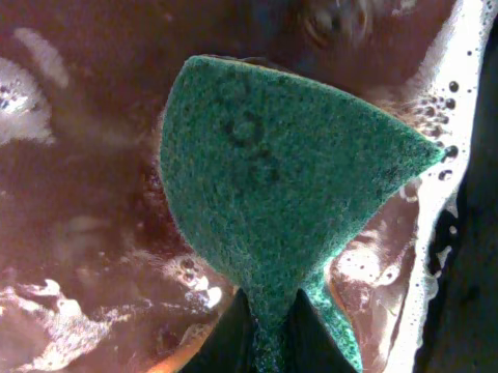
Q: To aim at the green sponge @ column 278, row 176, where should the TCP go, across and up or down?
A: Move the gripper 0.3 cm right and 4.0 cm up.
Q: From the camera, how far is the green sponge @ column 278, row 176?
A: It's roughly 7.8 cm from the lens.
